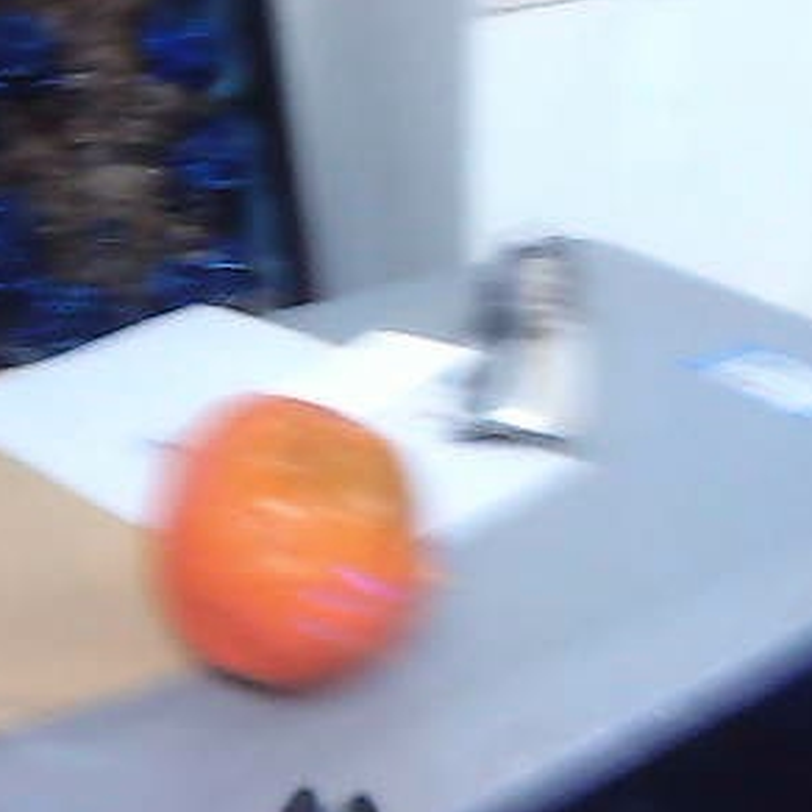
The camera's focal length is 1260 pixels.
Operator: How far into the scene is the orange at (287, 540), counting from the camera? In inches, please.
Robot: 12.3 inches
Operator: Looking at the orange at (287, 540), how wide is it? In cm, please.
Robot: 7.6 centimetres
